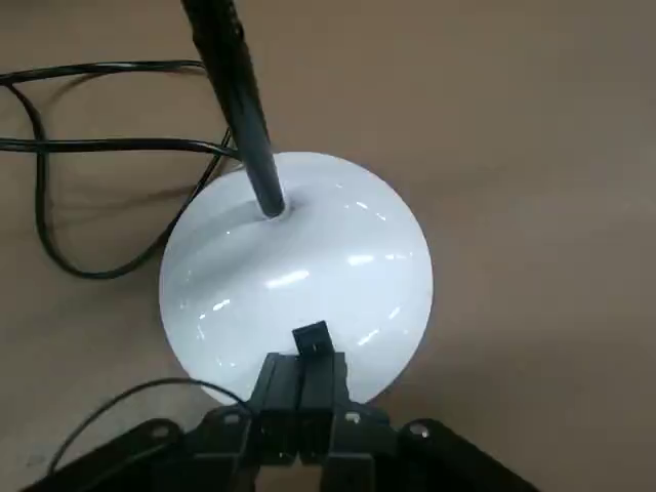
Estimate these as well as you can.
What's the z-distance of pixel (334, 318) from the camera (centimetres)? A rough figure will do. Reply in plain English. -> Seen from the camera, pixel (334, 318) lies at a depth of 19 cm.
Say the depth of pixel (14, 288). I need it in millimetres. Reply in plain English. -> The estimated depth of pixel (14, 288) from the camera is 209 mm.
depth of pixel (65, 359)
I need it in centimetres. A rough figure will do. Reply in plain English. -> The distance from the camera to pixel (65, 359) is 20 cm.
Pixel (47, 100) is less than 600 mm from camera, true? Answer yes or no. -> Yes.
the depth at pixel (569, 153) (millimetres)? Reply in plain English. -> In this image, the depth of pixel (569, 153) is roughly 229 mm.
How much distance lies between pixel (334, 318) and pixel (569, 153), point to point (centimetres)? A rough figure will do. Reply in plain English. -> Going straight from pixel (334, 318) to pixel (569, 153) covers 17 cm.
